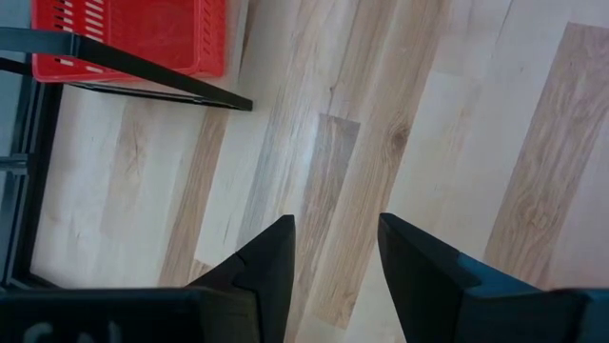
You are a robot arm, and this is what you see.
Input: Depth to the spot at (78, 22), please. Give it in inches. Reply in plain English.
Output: Somewhere near 10.4 in.
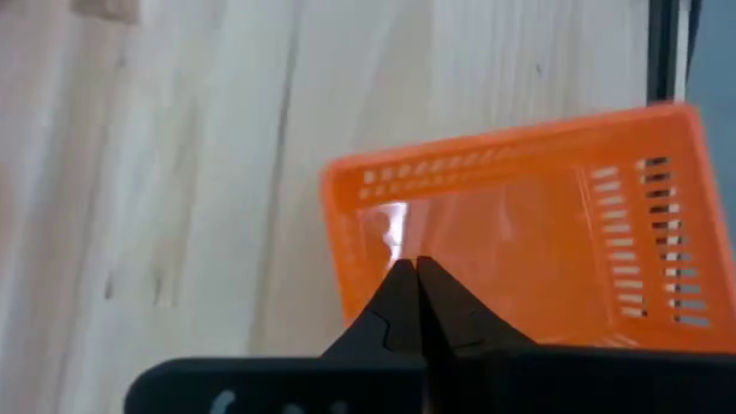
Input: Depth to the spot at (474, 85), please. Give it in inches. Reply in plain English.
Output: Somewhere near 8.4 in.
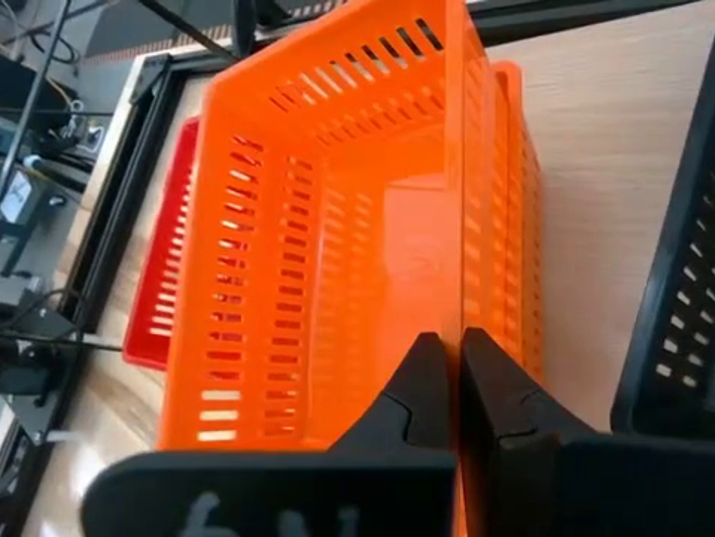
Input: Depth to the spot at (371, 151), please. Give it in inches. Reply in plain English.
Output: Somewhere near 8.0 in.
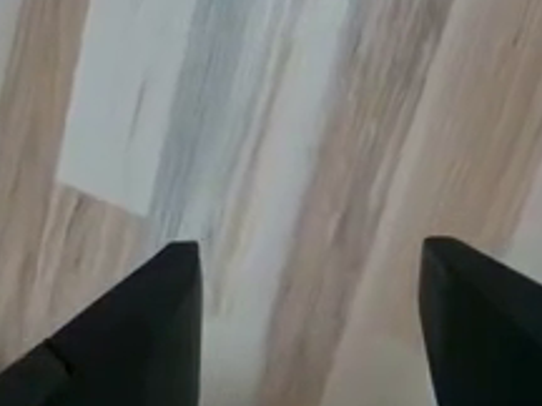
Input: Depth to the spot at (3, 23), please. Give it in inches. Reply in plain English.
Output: Somewhere near 12.6 in.
